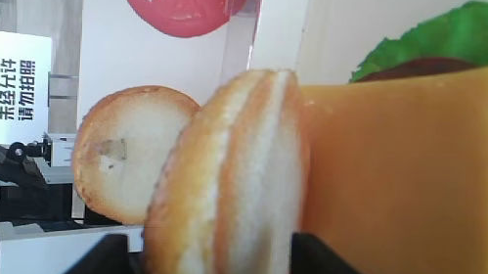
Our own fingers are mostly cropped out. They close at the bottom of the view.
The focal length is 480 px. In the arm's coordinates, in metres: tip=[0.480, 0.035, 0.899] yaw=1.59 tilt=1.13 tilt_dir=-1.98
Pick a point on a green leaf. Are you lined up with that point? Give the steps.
Green leaf: at (477, 32)
Spot straight below the gripper: (373, 248)
Gap right in the image ≈ 0.015 m
Gap up in the image ≈ 0.068 m
Image right, in the arm's axes = (cos(yaw), sin(yaw)) = (cos(1.59), sin(1.59)) = (-0.019, 1.000)
Image up, in the arm's axes = (-sin(yaw), cos(yaw)) = (-1.000, -0.019)
Move = gap right × image right + gap up × image up = 0.015 × (-0.019, 1.000) + 0.068 × (-1.000, -0.019) = (-0.068, 0.014) m
New position = tip + move = (0.480, 0.035) + (-0.068, 0.014) = (0.412, 0.049) m
Length of the move = √((-0.068)² + 0.014²) = 0.069 m
Lined up (within 0.02 m)? 0.069 ≥ 0.02, so no
